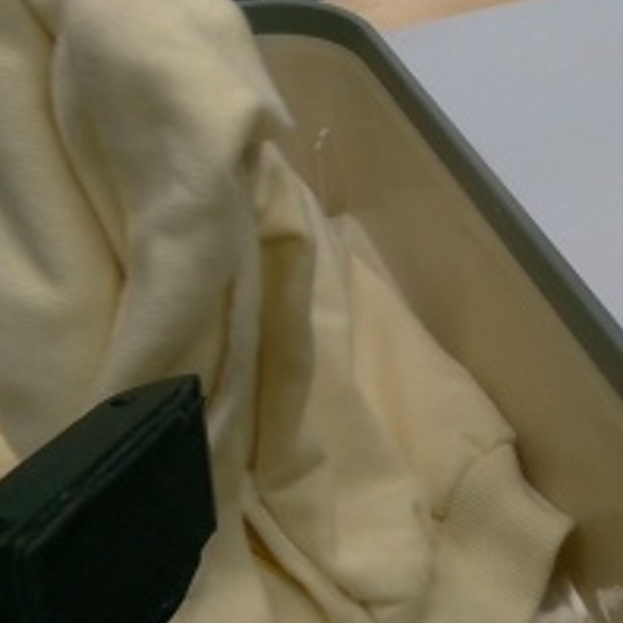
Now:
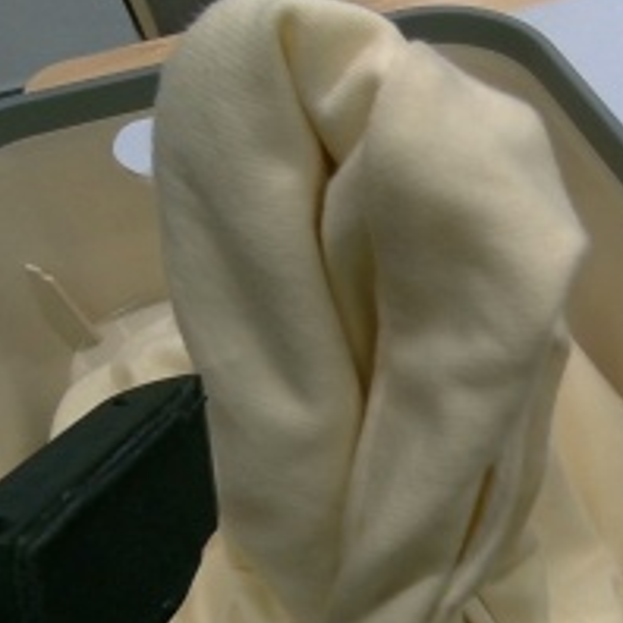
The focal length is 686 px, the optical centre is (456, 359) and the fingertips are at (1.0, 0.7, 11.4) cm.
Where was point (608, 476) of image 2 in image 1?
[421, 415]
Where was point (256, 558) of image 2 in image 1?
[25, 454]
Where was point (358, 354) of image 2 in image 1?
[112, 241]
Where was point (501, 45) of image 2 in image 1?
[338, 36]
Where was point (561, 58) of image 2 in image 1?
[387, 47]
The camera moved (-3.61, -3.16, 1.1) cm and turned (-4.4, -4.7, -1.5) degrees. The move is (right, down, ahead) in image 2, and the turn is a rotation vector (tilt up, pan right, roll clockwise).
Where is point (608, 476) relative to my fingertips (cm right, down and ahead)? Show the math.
Match in image 1: (421, 415)
Lens distortion: small
Corrected for the turn = (421, 415) rotated by (4.4, 4.7, 1.5) degrees = (477, 362)
Shift in x = 477 - 608 = -131 px
Pixels from centre = 477 - 456 = 21 px
Depth = (focal length * move right - pixels from centre * move ahead) / shift = (686 * (-3.61) - 21 * 1.1) / (-131) = (-2476.46 - 23.1) / (-131) = -2499.56 / (-131) = 19.1 cm
Right of the camera = (x - centre x) * depth / focal length = (608 - 456) * 19.1 / 686 = 4.2 cm
Down from the camera = (y - centre y) * depth / focal length = (476 - 359) * 19.1 / 686 = 3.3 cm
Offset = (right, down, depth) - fingertips = (4.2, 3.3, 19.1) - (1.0, 0.7, 11.4) = (3.2, 2.6, 7.7) cm
Would the fingertips close on that exact spot? no
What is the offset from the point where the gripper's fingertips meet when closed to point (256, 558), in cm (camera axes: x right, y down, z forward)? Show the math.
Match in image 1: (25, 454)
Lens distortion: small
Corrected for the turn = (25, 454) rotated by (4.4, 4.7, 1.5) degrees = (101, 388)
Shift in y = 388 - 558 = -170 px
Pixels from centre = 388 - 359 = 29 px
Depth = (focal length * move down - pixels from centre * move ahead) / shift = (686 * (-3.16) - 29 * 1.1) / (-170) = (-2167.76 - 31.9) / (-170) = -2199.66 / (-170) = 12.9 cm
Right of the camera = (x - centre x) * depth / focal length = (256 - 456) * 12.9 / 686 = -3.8 cm
Down from the camera = (y - centre y) * depth / focal length = (558 - 359) * 12.9 / 686 = 3.7 cm
Offset = (right, down, depth) - fingertips = (-3.8, 3.7, 12.9) - (1.0, 0.7, 11.4) = (-4.8, 3.0, 1.5) cm
Would the fingertips close on that exact spot? no
